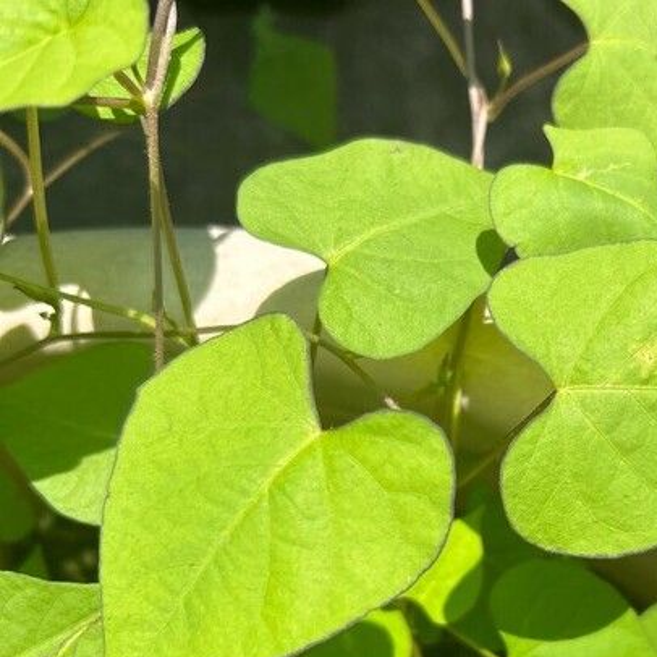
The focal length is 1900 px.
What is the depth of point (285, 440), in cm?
35.9
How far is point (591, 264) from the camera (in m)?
0.38
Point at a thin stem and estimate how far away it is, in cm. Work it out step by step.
Position in the image: (41, 209)
Edges: (29, 109), (57, 332)
Apparent size = √((57 − 29)² + (332 − 109)²) = 225 px
Physical size ≈ 4.8 cm
Distance from the camera = focal length × physical size ÷ apparent size = 1900 × 4.8 ÷ 225 = 40.5 cm
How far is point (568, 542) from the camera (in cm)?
37.6
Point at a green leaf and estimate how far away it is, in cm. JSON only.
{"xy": [253, 520], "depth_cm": 35.2}
